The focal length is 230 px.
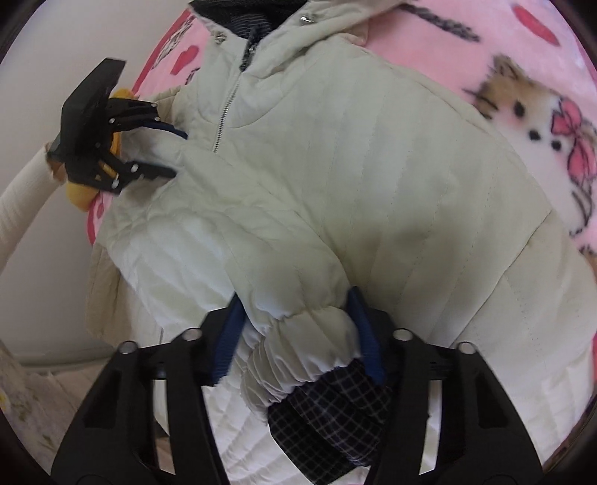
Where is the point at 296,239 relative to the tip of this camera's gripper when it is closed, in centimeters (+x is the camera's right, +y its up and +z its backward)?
(-0.2, 3.5, 0.0)

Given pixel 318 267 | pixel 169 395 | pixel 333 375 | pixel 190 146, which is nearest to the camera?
pixel 169 395

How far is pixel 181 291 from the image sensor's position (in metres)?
0.16

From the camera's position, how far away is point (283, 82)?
0.16m

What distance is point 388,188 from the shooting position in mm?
113

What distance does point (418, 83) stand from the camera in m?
0.11

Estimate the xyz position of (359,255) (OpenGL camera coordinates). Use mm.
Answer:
(34, -11, -124)

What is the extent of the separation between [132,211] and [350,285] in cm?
27.3

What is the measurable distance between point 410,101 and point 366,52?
6.0 centimetres

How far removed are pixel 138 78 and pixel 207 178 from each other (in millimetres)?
798

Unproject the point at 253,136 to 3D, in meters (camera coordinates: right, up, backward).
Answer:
(-0.037, 0.084, -0.178)

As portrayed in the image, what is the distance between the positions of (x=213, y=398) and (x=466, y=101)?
1.132 feet

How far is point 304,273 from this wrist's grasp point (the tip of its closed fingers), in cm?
2.7

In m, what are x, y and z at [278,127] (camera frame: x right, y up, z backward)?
(-0.015, 0.083, -0.162)

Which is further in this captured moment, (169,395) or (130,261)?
(130,261)

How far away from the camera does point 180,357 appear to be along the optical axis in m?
0.06

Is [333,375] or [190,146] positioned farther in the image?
[190,146]

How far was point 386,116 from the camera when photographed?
0.12 meters

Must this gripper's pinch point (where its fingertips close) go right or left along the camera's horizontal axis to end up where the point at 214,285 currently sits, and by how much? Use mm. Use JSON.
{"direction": "left", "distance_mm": 56}

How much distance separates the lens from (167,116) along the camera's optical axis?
0.844 feet

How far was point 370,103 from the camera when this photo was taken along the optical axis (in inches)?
4.74

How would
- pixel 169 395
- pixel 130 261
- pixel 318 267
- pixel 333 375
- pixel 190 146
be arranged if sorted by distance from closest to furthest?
1. pixel 169 395
2. pixel 333 375
3. pixel 318 267
4. pixel 130 261
5. pixel 190 146

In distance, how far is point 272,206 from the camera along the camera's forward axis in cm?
15.8

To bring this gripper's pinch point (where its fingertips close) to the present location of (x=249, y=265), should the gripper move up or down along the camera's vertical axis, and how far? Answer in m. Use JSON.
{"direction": "up", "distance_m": 0.022}

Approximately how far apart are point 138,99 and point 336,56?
0.63 m

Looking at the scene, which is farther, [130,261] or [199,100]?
[199,100]

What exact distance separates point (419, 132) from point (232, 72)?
21.2 centimetres
